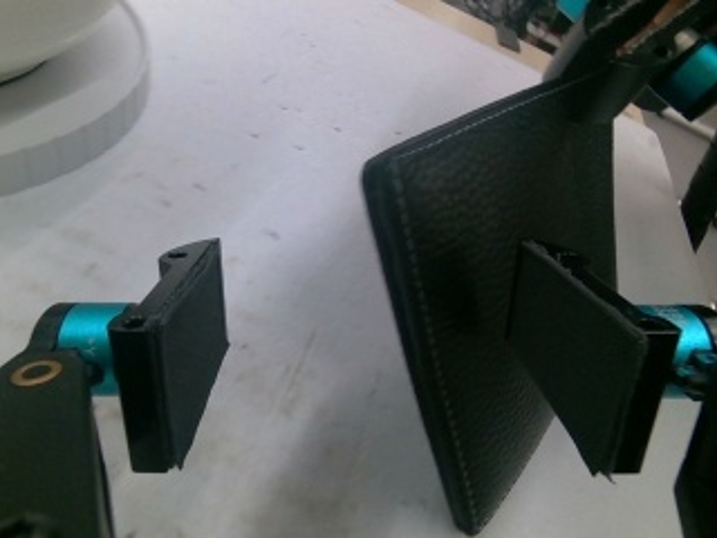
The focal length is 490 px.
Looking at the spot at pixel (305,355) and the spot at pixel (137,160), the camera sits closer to the spot at pixel (305,355).
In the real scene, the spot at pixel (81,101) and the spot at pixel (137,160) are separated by 26mm, point to point.
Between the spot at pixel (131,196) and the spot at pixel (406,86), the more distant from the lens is the spot at pixel (406,86).
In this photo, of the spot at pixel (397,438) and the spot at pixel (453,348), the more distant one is the spot at pixel (397,438).
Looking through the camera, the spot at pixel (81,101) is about 159mm away.
